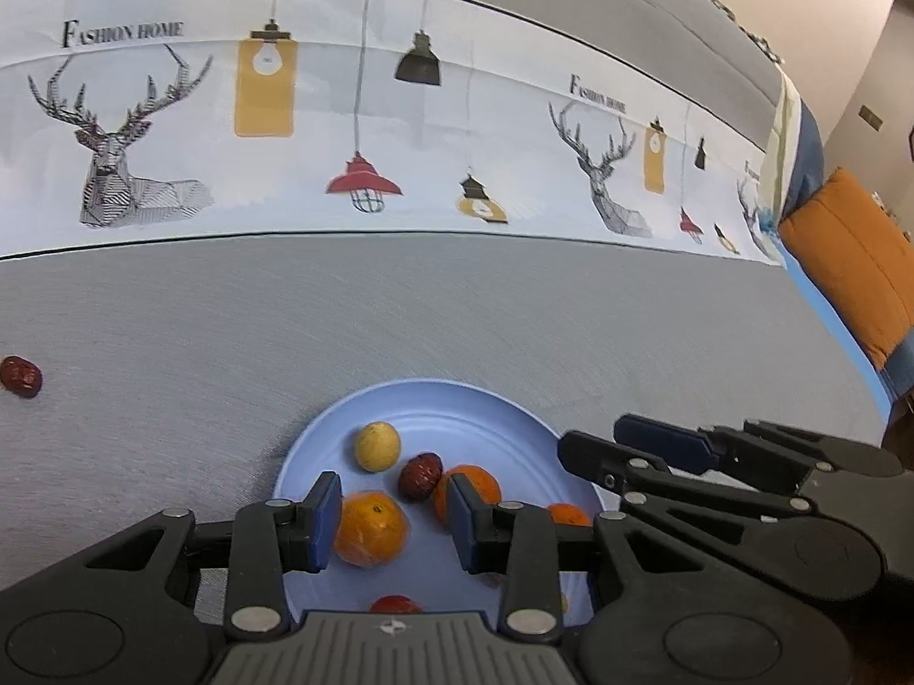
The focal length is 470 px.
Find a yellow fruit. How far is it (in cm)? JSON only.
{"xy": [377, 445], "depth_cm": 25.7}
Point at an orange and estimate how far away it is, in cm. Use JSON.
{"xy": [373, 530], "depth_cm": 21.1}
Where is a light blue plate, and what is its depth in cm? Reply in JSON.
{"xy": [461, 422], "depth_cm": 30.1}
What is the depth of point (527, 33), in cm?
47.2
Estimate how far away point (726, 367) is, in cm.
47.2
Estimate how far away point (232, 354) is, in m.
0.30
